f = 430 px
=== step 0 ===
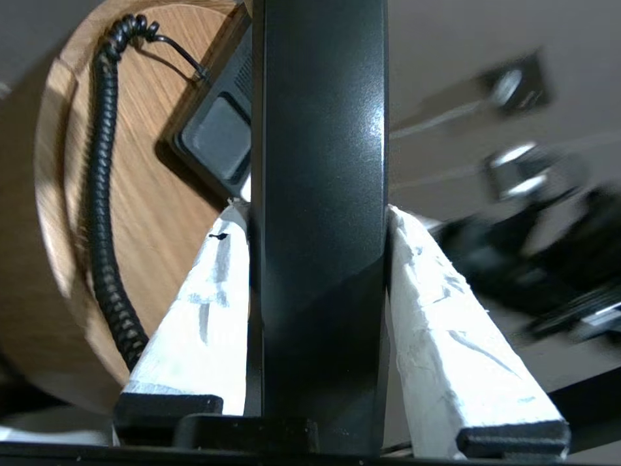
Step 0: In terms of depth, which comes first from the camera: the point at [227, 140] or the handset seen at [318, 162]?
Between the point at [227, 140] and the handset seen at [318, 162], the lens is nearest to the handset seen at [318, 162].
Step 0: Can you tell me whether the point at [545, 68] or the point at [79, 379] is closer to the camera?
Out of the point at [545, 68] and the point at [79, 379], closest to the camera is the point at [79, 379].
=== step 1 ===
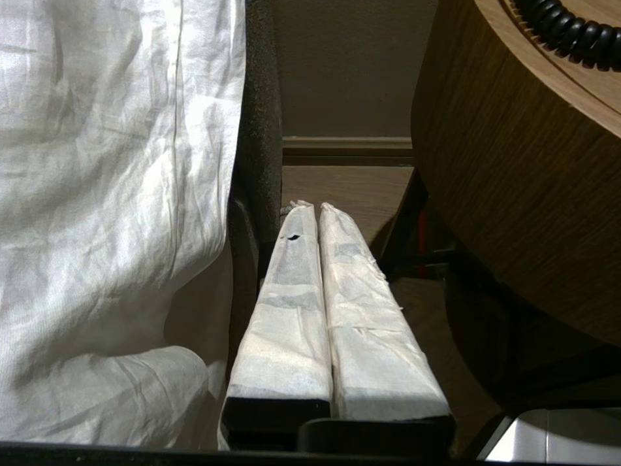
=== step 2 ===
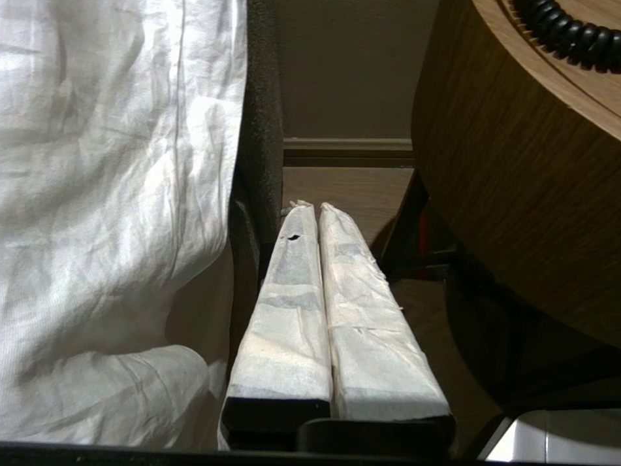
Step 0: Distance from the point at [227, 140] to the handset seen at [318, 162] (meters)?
The distance separating the handset seen at [318, 162] and the point at [227, 140] is roughly 0.215 metres.
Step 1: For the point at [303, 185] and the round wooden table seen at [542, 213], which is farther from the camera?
Between the point at [303, 185] and the round wooden table seen at [542, 213], the greater distance from the camera belongs to the point at [303, 185].
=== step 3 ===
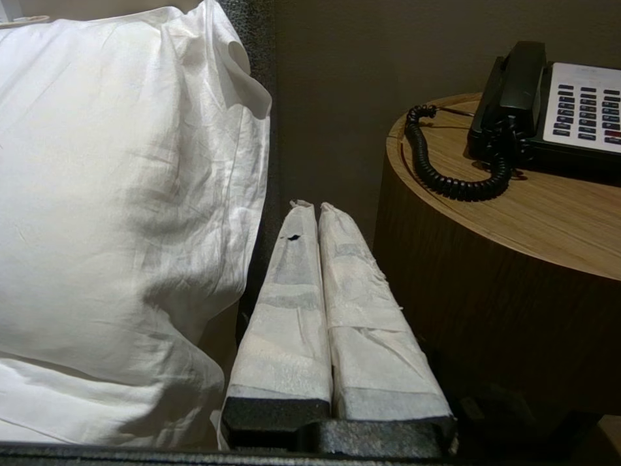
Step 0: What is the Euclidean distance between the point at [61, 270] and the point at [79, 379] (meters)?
Between the point at [61, 270] and the point at [79, 379], the distance is 0.094 metres.
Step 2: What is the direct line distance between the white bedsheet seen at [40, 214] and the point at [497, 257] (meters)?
The point at [497, 257] lies at a distance from the white bedsheet seen at [40, 214] of about 0.314 metres.
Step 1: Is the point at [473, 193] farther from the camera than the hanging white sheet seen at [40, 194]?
Yep.
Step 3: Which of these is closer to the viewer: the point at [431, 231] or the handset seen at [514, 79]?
The point at [431, 231] and the handset seen at [514, 79] differ in depth, and the closer of them is the point at [431, 231].
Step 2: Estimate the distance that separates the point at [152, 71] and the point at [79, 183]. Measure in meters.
Measured point to point, the point at [152, 71] and the point at [79, 183] are 0.080 metres apart.
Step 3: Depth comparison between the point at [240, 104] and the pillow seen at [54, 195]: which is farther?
As for the point at [240, 104] and the pillow seen at [54, 195], the farther away is the point at [240, 104].
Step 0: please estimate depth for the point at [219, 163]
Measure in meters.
Along the camera's viewing axis, the point at [219, 163] is 0.315 metres out.
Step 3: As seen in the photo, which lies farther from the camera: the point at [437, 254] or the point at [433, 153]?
Of the point at [437, 254] and the point at [433, 153], the camera is farther from the point at [433, 153].
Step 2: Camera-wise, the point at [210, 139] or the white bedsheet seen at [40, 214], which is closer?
Looking at the point at [210, 139] and the white bedsheet seen at [40, 214], what sits nearer the lens is the white bedsheet seen at [40, 214].
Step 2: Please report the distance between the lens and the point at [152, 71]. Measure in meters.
The point at [152, 71] appears at a camera distance of 0.220 metres.
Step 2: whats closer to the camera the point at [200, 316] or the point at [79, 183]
Between the point at [200, 316] and the point at [79, 183], the lens is nearest to the point at [79, 183].
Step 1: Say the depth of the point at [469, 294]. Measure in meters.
Seen from the camera, the point at [469, 294] lies at a depth of 0.812 metres.
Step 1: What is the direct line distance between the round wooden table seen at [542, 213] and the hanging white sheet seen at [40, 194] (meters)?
As the crow flies, the round wooden table seen at [542, 213] to the hanging white sheet seen at [40, 194] is 0.278 metres.
